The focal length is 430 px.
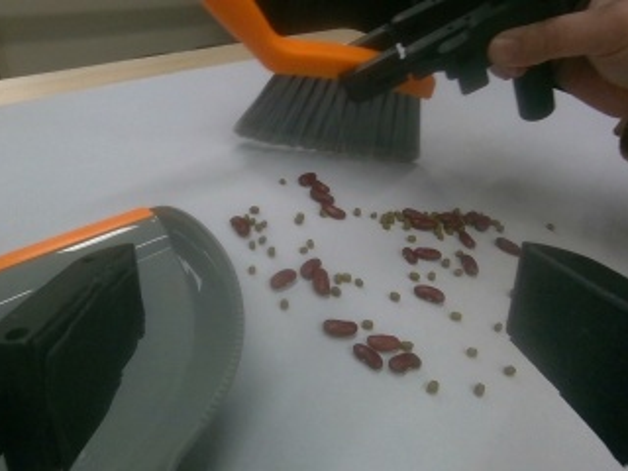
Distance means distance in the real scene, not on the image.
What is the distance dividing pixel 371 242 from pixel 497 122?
259 millimetres

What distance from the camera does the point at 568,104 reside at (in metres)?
0.512

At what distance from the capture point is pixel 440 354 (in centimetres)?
20.8

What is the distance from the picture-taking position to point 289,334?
20.0 centimetres

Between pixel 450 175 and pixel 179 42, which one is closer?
pixel 450 175

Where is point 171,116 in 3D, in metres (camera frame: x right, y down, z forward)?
(-0.117, -0.097, 0.341)

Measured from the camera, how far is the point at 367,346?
0.199m

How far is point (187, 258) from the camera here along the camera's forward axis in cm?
21.5

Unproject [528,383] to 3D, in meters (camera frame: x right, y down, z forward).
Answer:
(0.099, 0.069, 0.204)

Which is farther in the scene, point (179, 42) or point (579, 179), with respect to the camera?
point (179, 42)

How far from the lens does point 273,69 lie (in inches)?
10.65

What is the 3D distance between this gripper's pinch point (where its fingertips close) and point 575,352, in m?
0.059

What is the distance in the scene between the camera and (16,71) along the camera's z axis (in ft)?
3.968

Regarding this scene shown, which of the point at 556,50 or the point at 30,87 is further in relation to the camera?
the point at 30,87

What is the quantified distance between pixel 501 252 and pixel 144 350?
0.218m

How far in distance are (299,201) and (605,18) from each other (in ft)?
0.625

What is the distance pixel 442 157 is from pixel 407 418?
0.240 meters

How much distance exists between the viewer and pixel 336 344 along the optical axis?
201 millimetres

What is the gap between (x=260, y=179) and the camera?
294mm

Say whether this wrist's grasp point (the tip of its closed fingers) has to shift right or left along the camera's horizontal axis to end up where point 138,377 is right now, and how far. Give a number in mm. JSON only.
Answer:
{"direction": "left", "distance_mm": 73}

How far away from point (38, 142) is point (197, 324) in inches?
7.85

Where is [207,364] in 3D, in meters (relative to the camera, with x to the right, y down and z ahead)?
(-0.042, 0.051, 0.165)

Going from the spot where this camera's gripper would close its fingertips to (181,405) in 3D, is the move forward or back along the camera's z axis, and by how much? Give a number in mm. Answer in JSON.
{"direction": "forward", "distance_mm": 42}

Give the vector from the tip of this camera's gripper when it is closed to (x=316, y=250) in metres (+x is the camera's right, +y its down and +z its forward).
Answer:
(0.000, 0.001, 0.135)

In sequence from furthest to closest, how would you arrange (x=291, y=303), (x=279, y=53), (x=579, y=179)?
(x=579, y=179)
(x=279, y=53)
(x=291, y=303)

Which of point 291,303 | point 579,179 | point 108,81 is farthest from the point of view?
point 108,81

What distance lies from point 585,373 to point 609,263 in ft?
0.849
